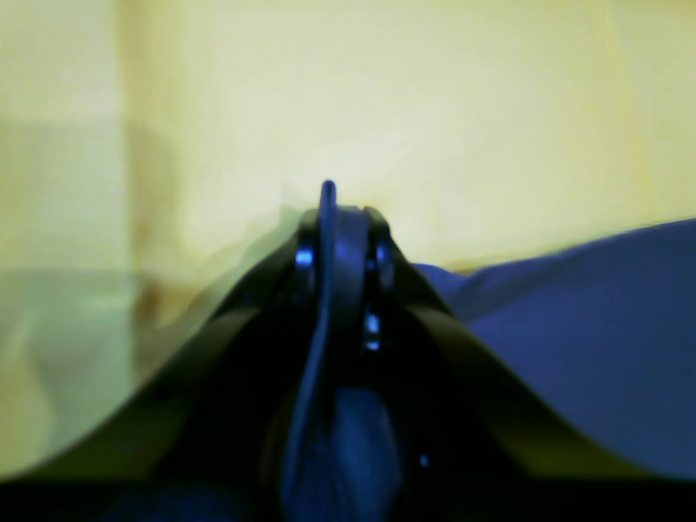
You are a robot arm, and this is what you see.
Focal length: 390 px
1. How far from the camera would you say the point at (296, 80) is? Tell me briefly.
13.8 centimeters, roughly.
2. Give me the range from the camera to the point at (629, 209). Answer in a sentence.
It's about 18.4 centimeters away.
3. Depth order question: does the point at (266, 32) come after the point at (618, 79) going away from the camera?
no
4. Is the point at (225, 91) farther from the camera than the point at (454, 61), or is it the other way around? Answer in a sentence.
It would be the point at (454, 61).
